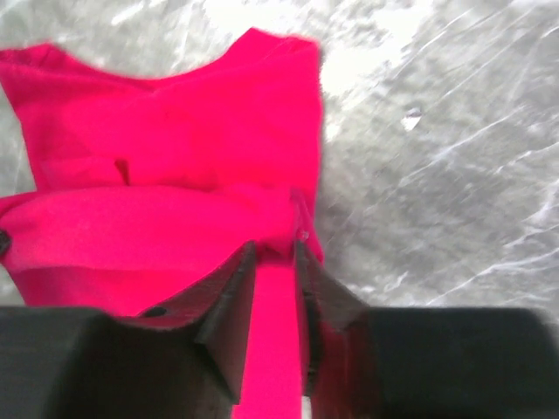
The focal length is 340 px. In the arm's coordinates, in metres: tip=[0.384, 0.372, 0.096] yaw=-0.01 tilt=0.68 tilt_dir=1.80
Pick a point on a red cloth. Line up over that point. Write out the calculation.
Red cloth: pixel (160, 174)
Where the gripper would land: (287, 232)
Error right in the picture ≈ -0.092 m
Error up in the picture ≈ 0.024 m
Picture right, in the arm's axes = (cos(yaw), sin(yaw)) = (cos(-0.01), sin(-0.01)) = (1.000, -0.010)
Picture up, in the arm's axes = (-sin(yaw), cos(yaw)) = (0.010, 1.000)
Move = error right * picture right + error up * picture up = -0.092 * (1.000, -0.010) + 0.024 * (0.010, 1.000) = (-0.092, 0.025) m
Goal = tip + move = (0.384, 0.372) + (-0.092, 0.025) = (0.292, 0.397) m
Distance to move = sqrt((-0.092)^2 + 0.025^2) = 0.095 m
Lined up to begin with (within 0.02 m)? 0.095 >= 0.02, so no
